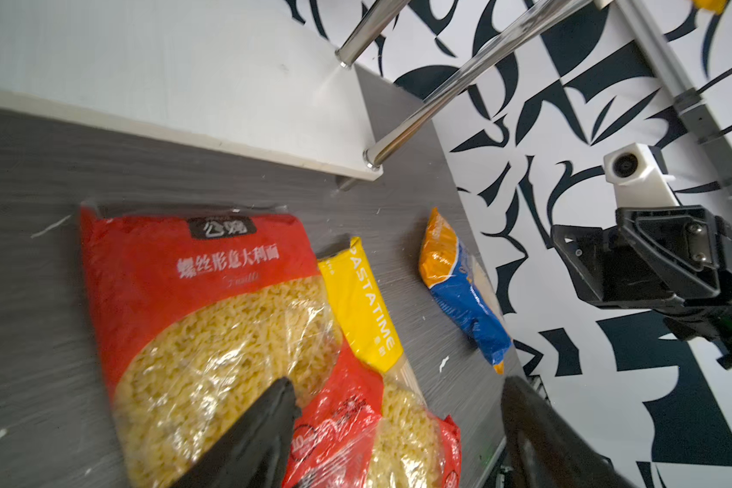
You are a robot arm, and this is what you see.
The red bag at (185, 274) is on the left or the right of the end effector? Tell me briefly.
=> Left for the red bag at (185, 274).
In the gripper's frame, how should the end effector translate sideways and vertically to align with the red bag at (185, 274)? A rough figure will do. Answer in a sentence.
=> It's 148 mm to the left and 31 mm down.
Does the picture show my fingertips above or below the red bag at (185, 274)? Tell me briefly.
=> In the picture, the fingertips are below the red bag at (185, 274).
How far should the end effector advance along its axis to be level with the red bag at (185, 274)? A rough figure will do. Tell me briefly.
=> Roughly 109 mm.
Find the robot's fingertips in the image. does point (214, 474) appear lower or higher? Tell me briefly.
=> In the image, point (214, 474) appears lower than the robot's fingertips.
